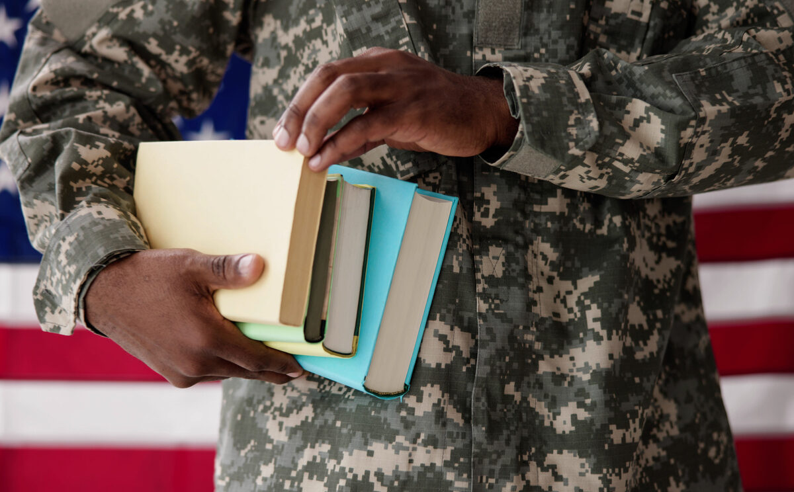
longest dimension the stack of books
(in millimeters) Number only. 297
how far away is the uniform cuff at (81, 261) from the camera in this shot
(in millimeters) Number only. 727
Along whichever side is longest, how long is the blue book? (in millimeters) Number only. 192
